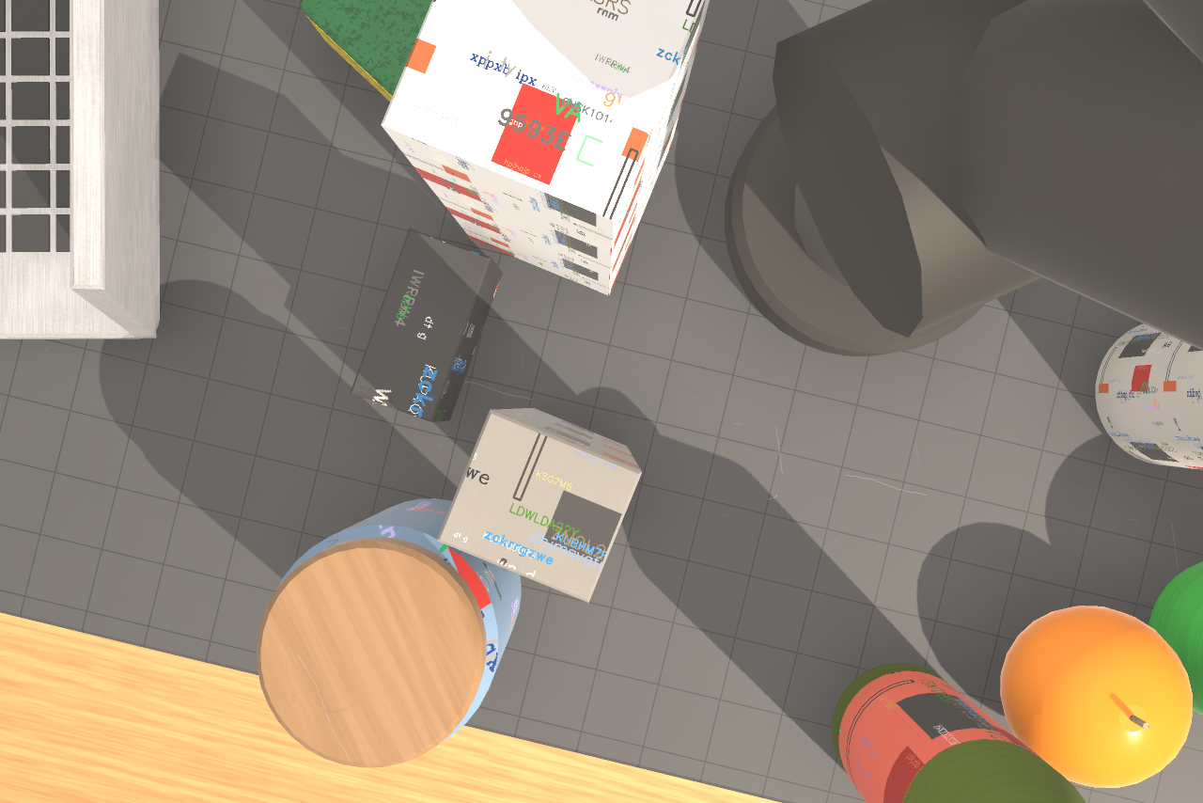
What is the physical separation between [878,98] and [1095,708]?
10.67 inches

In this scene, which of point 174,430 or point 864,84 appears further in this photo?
point 174,430

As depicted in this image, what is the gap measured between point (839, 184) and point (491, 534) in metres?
0.138

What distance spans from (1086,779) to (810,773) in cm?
11.2

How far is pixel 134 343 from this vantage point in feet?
1.574

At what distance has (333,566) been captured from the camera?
1.146ft

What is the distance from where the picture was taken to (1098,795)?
1.570 feet

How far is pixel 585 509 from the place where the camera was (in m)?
0.292

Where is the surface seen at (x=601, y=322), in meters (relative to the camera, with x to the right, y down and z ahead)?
(0.000, -0.035, 0.480)

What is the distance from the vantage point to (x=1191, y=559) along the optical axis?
47.9 centimetres

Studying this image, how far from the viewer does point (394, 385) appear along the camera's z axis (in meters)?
0.428

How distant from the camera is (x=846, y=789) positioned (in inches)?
18.85

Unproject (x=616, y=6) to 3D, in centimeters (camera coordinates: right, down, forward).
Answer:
(0.4, -10.3, 28.3)

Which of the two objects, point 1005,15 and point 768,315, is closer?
point 1005,15

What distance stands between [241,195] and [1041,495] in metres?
0.377

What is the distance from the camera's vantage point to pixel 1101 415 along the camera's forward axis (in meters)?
0.470

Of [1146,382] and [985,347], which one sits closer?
[1146,382]

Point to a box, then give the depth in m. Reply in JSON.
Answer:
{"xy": [542, 499], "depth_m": 0.292}
